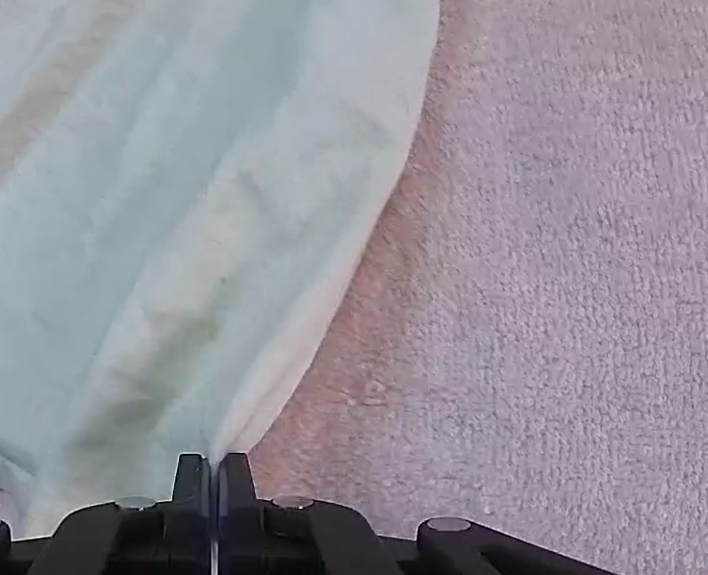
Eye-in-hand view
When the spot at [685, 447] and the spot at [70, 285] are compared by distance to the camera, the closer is the spot at [685, 447].
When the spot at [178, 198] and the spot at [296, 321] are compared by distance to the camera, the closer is the spot at [296, 321].
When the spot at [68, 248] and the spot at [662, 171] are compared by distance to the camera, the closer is the spot at [662, 171].
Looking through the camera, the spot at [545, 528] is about 16.0cm away.
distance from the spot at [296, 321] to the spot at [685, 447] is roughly 9.4cm
